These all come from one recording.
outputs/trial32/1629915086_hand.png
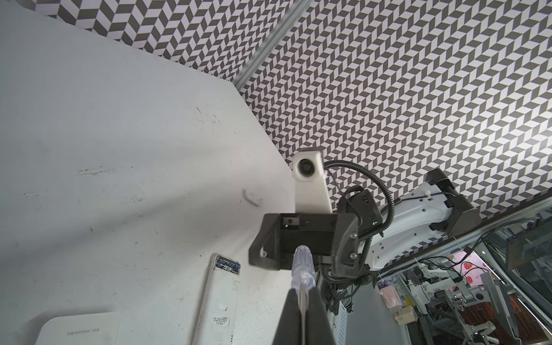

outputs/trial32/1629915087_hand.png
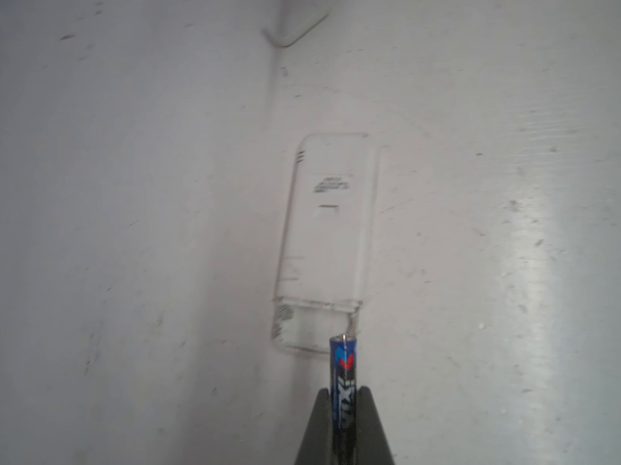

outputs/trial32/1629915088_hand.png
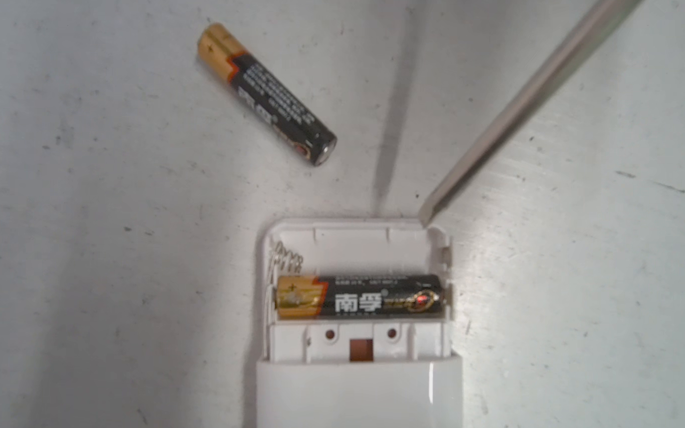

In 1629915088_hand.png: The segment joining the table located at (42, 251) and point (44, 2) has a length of 6.6 cm.
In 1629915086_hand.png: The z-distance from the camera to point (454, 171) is 69.1 cm.
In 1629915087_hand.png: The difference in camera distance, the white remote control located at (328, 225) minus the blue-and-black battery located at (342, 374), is 9.7 cm.
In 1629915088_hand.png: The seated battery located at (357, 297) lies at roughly 8.3 cm from the camera.
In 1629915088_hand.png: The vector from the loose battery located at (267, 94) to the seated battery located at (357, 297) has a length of 5.9 cm.
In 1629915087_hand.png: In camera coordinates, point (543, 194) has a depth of 13.9 cm.
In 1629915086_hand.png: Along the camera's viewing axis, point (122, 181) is 28.9 cm out.
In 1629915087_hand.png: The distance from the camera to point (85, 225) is 24.9 cm.
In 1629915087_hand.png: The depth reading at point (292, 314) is 16.8 cm.
